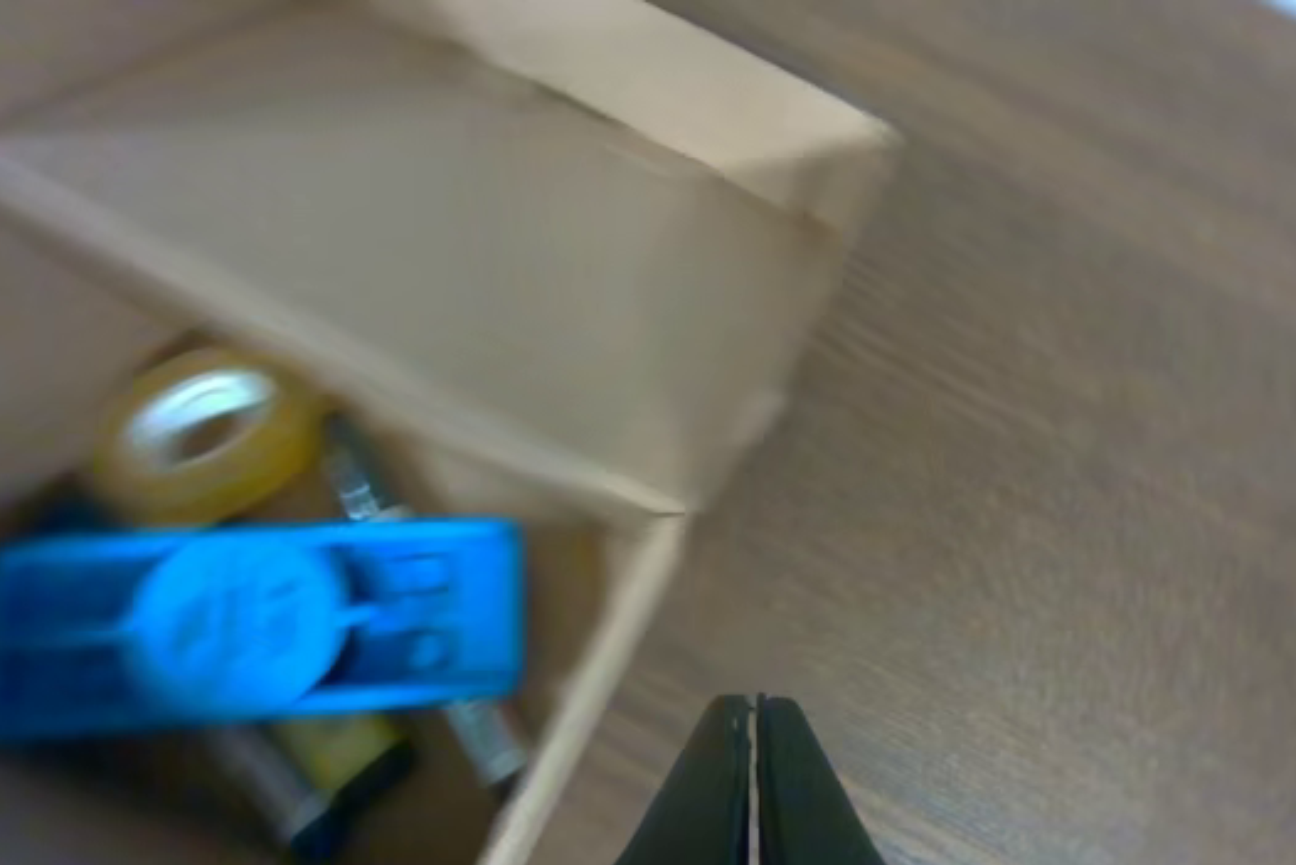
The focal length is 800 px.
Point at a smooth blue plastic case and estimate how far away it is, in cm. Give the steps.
Pixel: (247, 624)
Edges: (239, 527), (255, 719)
Size in pixels = sqrt((255 - 239)^2 + (719 - 527)^2) = 193 px
Actual size: about 5.3 cm
Distance = focal length * actual size / size in pixels = 800 * 5.3 / 193 = 22.0 cm
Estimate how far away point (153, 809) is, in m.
0.23
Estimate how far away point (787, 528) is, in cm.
28.6
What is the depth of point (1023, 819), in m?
0.27
